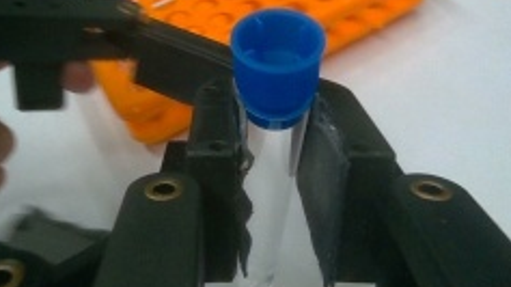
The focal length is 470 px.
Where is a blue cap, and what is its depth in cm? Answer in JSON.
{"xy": [277, 35], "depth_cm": 7.2}
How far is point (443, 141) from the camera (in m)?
0.276
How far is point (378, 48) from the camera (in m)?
0.339
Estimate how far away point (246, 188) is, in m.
0.088
